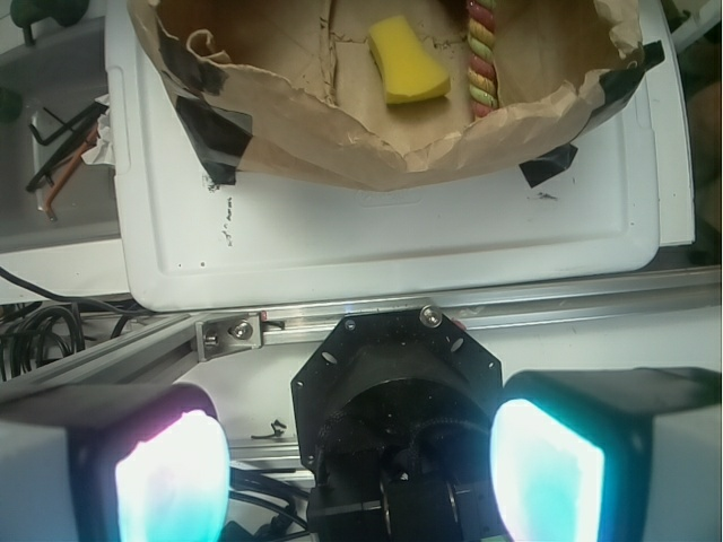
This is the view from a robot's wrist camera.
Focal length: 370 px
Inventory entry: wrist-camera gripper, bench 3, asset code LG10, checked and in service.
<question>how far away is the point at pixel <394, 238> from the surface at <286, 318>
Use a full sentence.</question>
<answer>The Euclidean distance from the surface at <286, 318> to the point at pixel <394, 238> measures 98 mm.</answer>
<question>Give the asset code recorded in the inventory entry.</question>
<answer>LG10</answer>
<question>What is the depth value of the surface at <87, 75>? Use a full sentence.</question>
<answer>From the lens, the surface at <87, 75> is about 301 mm away.</answer>
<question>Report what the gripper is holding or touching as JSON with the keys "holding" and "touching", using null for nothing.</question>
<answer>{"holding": null, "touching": null}</answer>
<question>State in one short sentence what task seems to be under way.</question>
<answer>The robot seems to be set up to pick items out of, or place them into, an open brown paper bag.</answer>
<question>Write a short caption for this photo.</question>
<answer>Robot gripper facing an open paper bag</answer>
